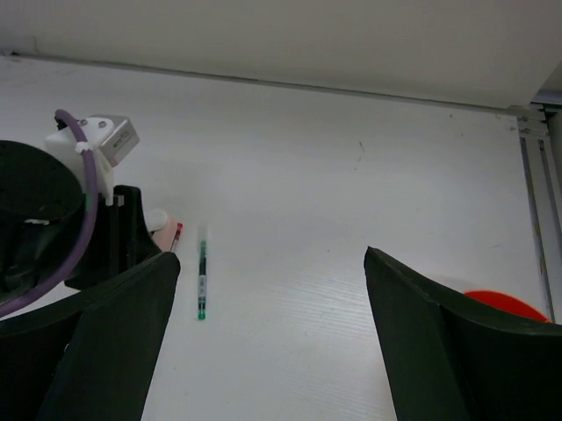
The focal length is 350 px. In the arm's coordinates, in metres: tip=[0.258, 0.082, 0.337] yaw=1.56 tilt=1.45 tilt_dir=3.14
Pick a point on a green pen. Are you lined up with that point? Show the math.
Green pen: pixel (203, 281)
Spot straight below the gripper: (293, 371)
Offset right in the picture: about -0.121 m
Offset up in the picture: about 0.116 m
Picture right, in the arm's axes = (cos(yaw), sin(yaw)) = (cos(1.56), sin(1.56)) = (0.011, 1.000)
Picture up, in the arm's axes = (-sin(yaw), cos(yaw)) = (-1.000, 0.011)
Move = offset right * picture right + offset up * picture up = -0.121 * (0.011, 1.000) + 0.116 * (-1.000, 0.011) = (-0.117, -0.120) m
Target = tip + move = (0.258, 0.082) + (-0.117, -0.120) = (0.141, -0.038) m
Length of the move = sqrt((-0.117)^2 + (-0.120)^2) = 0.168 m
Lined up (within 0.02 m)? 0.168 >= 0.02, so no
